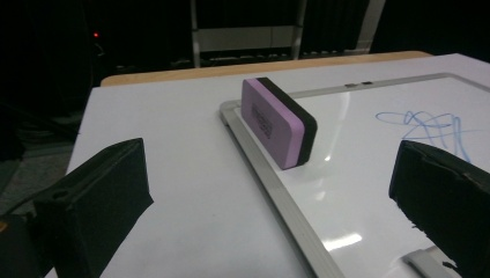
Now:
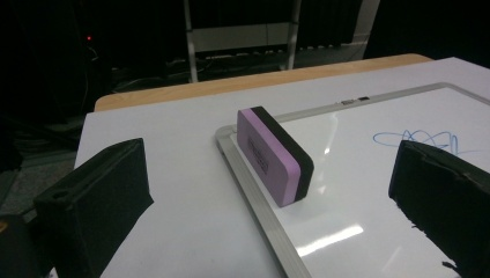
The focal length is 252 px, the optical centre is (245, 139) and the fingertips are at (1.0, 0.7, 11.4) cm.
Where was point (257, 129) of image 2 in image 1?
[261, 94]
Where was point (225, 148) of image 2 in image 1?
[230, 119]
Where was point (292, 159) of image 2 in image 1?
[297, 118]
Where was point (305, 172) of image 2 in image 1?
[309, 130]
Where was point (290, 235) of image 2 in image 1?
[293, 194]
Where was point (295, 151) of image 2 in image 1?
[299, 112]
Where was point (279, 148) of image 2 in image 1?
[283, 110]
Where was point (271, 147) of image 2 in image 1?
[275, 109]
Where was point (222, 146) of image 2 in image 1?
[226, 118]
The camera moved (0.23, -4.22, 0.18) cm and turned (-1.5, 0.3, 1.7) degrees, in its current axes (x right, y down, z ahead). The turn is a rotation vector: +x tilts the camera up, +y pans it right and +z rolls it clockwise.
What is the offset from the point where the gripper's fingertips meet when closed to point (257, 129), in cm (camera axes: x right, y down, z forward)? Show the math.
In image 1: (261, 94)
Lens distortion: small
Corrected for the turn = (261, 94) rotated by (1.5, -0.3, -1.7) degrees = (258, 87)
Parallax in y = 87 - 129 = -42 px
Pixels from centre = 87 - 139 = -52 px
Depth = (focal length * move down - pixels from centre * move ahead) / parallax = (252 * (-4.22) - (-52) * 0.18) / (-42) = (-1063.44 - (-9.36)) / (-42) = -1054.08 / (-42) = 25.1 cm
Right of the camera = (x - centre x) * depth / focal length = (257 - 245) * 25.1 / 252 = 1.2 cm
Down from the camera = (y - centre y) * depth / focal length = (129 - 139) * 25.1 / 252 = -1.0 cm
Offset = (right, down, depth) - fingertips = (1.2, -1.0, 25.1) - (1.0, 0.7, 11.4) = (0.2, -1.7, 13.7) cm
Between the fingers? no
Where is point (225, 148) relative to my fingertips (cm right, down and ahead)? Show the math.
In image 1: (230, 119)
Lens distortion: small
Corrected for the turn = (230, 119) rotated by (1.5, -0.3, -1.7) degrees = (228, 113)
Parallax in y = 113 - 148 = -35 px
Pixels from centre = 113 - 139 = -26 px
Depth = (focal length * move down - pixels from centre * move ahead) / parallax = (252 * (-4.22) - (-26) * 0.18) / (-35) = (-1063.44 - (-4.68)) / (-35) = -1058.76 / (-35) = 30.3 cm
Right of the camera = (x - centre x) * depth / focal length = (225 - 245) * 30.3 / 252 = -2.4 cm
Down from the camera = (y - centre y) * depth / focal length = (148 - 139) * 30.3 / 252 = 1.1 cm
Offset = (right, down, depth) - fingertips = (-2.4, 1.1, 30.3) - (1.0, 0.7, 11.4) = (-3.4, 0.4, 18.9) cm
Between the fingers? no
